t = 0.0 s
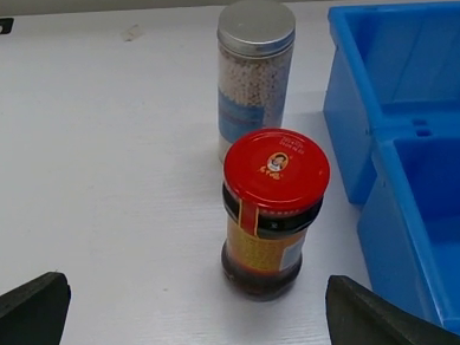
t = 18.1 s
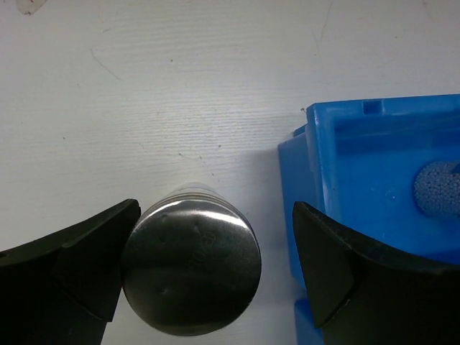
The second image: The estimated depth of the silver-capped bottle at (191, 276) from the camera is 112 mm.
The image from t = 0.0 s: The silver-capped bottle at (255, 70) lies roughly 247 mm from the fingertips.
